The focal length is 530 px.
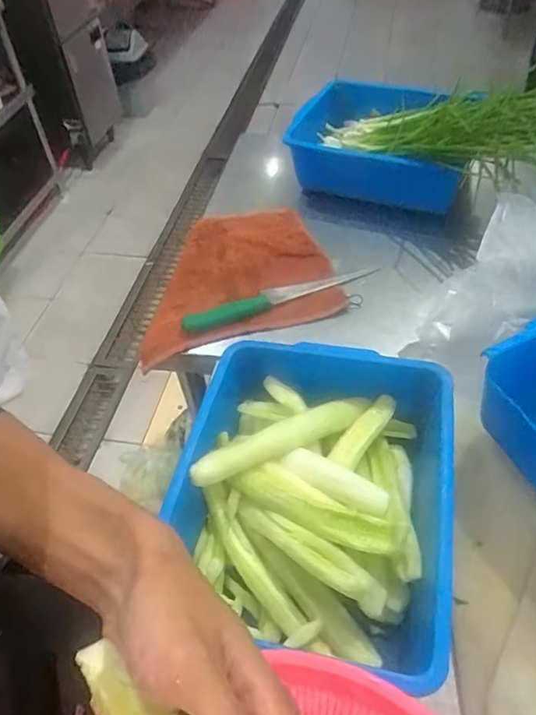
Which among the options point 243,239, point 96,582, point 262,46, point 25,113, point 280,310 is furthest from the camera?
point 262,46

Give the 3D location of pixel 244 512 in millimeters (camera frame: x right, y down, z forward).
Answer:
(-22, 146, 503)

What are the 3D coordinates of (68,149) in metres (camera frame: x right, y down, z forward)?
(-0.894, -0.936, 2.388)

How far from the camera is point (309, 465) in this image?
20.22 inches

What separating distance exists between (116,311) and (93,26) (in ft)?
3.87

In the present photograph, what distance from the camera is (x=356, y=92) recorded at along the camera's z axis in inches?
35.08

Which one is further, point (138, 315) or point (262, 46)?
point (262, 46)

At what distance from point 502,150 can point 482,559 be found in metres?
0.53

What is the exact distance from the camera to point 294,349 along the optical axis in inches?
22.56

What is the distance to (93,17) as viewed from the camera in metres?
2.18

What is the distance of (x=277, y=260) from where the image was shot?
2.615 ft

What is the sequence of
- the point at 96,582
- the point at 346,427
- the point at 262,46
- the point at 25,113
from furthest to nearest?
the point at 262,46 → the point at 25,113 → the point at 346,427 → the point at 96,582

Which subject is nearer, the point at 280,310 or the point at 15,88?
the point at 280,310

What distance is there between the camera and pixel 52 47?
2.14 metres

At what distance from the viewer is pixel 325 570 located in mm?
452

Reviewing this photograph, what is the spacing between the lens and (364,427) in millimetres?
550

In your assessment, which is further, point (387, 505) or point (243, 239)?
point (243, 239)

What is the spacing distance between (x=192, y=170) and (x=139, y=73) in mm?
493

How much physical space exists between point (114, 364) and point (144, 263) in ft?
1.64

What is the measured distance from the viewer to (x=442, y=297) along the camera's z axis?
2.052 feet

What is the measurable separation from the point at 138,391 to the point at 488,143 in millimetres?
1369

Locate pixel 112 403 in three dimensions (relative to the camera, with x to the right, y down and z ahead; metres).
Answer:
(-0.538, 0.158, 1.841)

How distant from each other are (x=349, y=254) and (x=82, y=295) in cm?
153.3
